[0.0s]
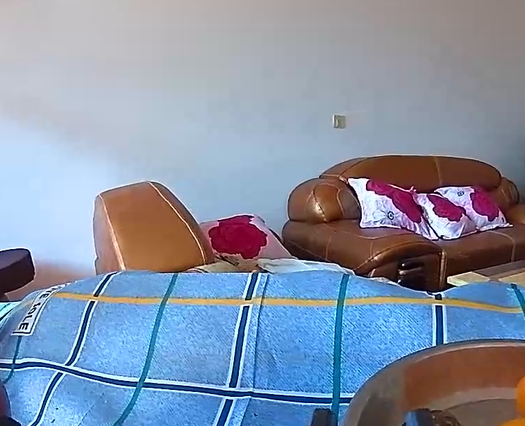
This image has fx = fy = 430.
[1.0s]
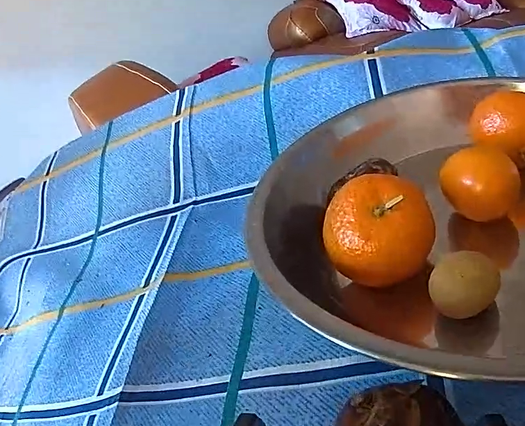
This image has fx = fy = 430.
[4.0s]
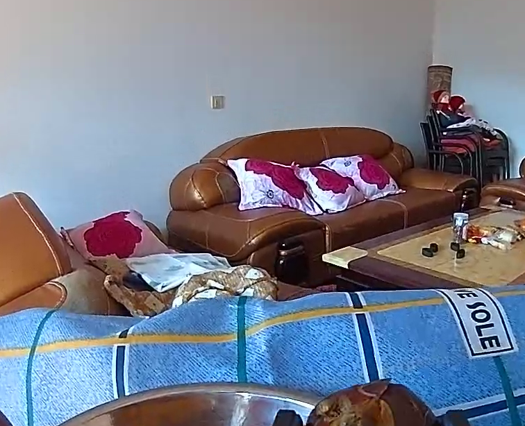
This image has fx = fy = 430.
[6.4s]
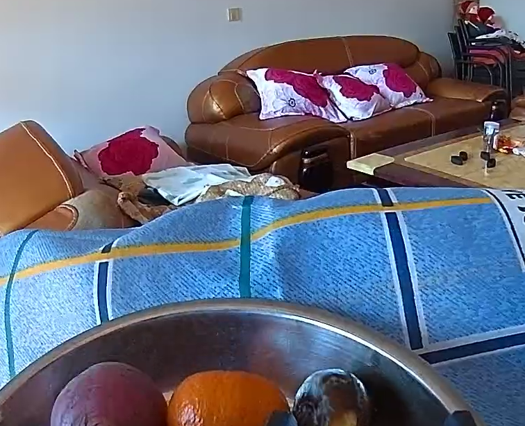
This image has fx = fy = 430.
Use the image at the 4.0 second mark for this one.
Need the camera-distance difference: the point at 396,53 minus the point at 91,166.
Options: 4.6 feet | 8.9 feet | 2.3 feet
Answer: 4.6 feet
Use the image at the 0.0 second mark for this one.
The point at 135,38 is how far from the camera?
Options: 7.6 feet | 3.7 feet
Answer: 7.6 feet
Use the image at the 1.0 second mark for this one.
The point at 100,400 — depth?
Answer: 0.6 feet
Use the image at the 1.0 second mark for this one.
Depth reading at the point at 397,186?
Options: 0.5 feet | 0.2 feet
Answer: 0.5 feet
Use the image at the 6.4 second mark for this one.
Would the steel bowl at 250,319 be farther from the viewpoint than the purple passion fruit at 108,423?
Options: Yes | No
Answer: Yes
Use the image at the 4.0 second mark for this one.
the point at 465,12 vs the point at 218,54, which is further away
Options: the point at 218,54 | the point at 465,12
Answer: the point at 465,12
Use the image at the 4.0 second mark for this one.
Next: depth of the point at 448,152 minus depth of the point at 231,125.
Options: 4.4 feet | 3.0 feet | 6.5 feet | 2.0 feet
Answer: 2.0 feet
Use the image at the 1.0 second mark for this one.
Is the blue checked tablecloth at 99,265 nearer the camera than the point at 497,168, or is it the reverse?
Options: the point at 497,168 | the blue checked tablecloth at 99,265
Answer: the point at 497,168
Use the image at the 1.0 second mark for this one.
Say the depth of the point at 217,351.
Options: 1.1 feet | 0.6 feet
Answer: 0.6 feet
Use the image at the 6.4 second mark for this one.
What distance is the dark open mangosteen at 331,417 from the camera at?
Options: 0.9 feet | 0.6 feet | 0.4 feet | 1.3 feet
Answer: 0.4 feet
